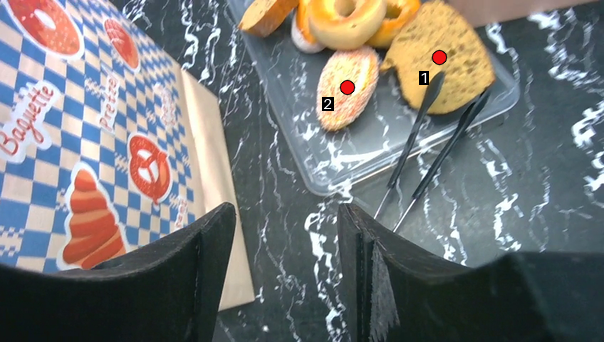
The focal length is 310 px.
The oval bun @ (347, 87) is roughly 60 mm across.
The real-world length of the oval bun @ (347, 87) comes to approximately 96 mm.
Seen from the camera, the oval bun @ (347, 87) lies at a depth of 337 mm.
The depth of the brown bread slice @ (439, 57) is 318 mm.
